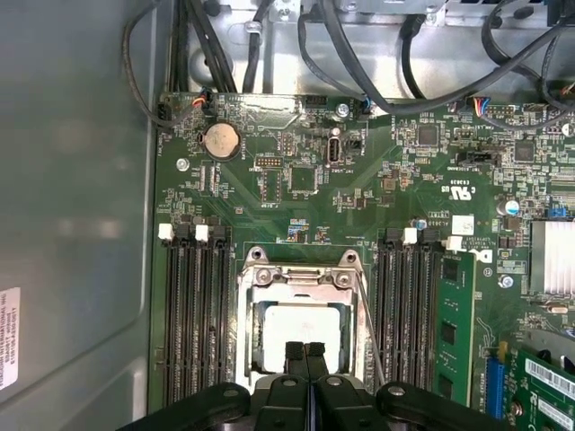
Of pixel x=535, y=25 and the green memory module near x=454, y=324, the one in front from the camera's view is the green memory module near x=454, y=324.
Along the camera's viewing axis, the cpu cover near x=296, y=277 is 206 mm out.
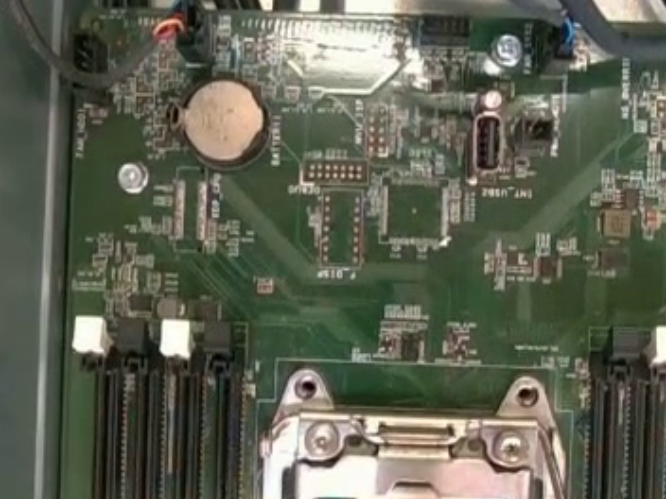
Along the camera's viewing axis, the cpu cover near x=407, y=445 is 181 mm out.
